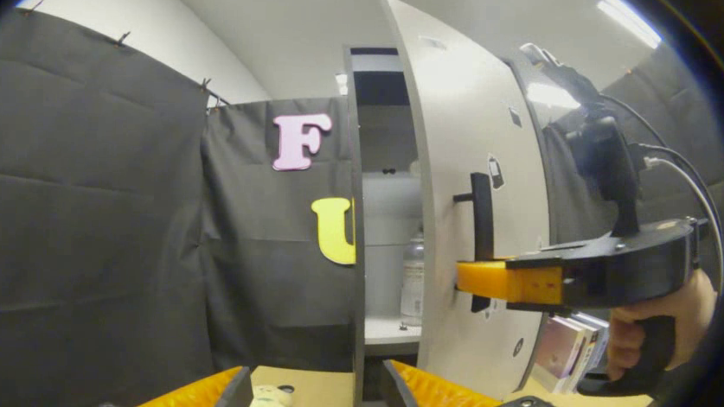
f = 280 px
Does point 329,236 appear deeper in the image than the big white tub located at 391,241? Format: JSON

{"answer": true}

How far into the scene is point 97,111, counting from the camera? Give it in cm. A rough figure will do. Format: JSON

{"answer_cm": 56}

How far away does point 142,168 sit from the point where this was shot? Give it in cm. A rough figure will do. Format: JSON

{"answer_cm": 78}

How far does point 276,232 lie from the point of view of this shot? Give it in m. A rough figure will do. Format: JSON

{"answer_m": 1.14}

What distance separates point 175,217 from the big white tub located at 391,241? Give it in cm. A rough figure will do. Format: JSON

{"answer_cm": 85}

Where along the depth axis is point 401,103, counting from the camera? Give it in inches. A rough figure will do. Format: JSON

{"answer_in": 31}

